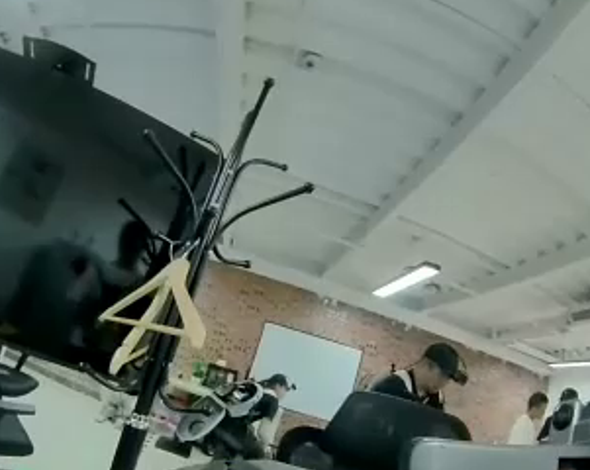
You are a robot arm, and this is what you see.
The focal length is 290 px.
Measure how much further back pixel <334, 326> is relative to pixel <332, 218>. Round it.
around 3 feet
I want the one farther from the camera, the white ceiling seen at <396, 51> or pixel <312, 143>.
pixel <312, 143>
